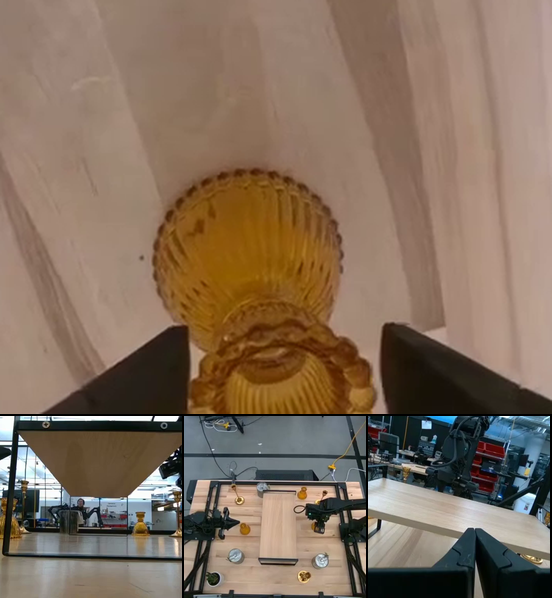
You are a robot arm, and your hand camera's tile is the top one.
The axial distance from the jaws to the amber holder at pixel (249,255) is 4.6 cm.
